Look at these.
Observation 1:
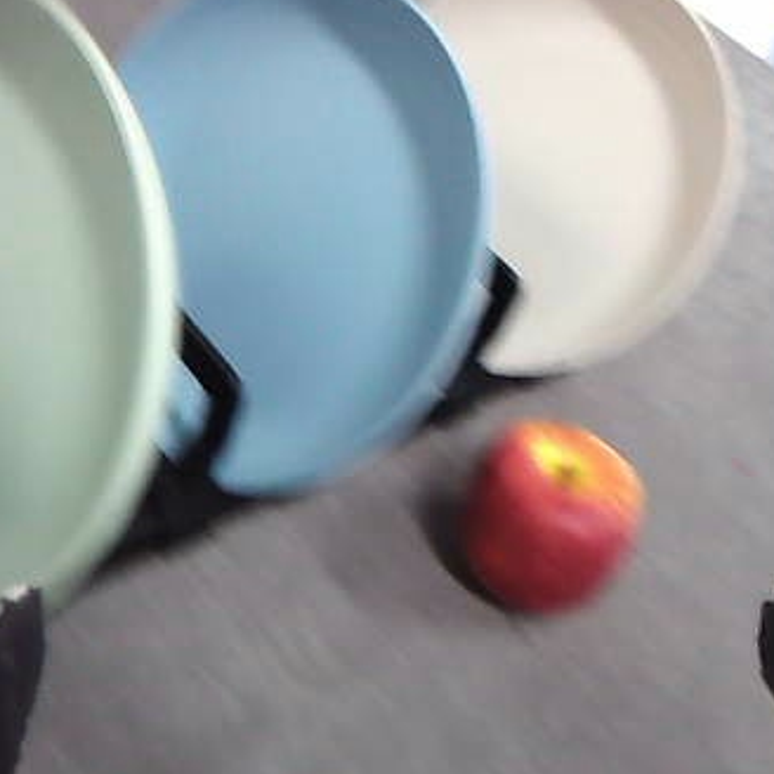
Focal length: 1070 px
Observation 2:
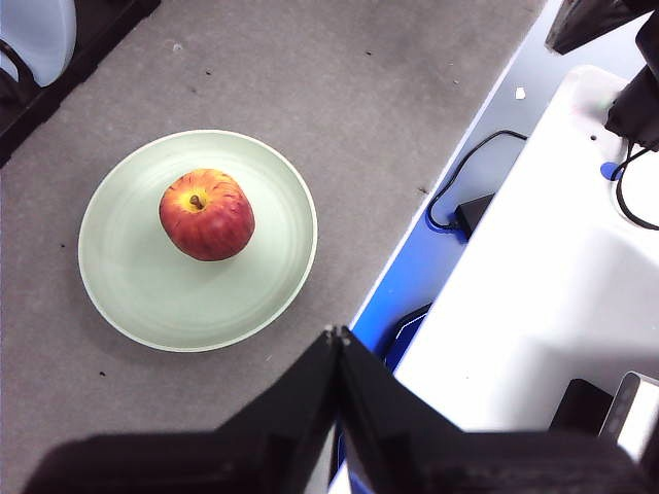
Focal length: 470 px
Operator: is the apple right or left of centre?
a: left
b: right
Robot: a
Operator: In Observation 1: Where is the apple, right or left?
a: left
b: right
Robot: b
